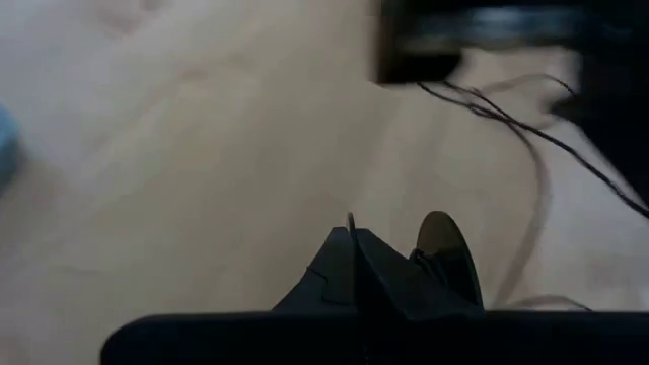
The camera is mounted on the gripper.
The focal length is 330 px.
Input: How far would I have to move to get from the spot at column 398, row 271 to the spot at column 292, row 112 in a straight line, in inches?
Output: 6.4
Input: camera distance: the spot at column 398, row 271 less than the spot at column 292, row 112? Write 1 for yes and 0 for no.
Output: 1
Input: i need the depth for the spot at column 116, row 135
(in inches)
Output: 6.8
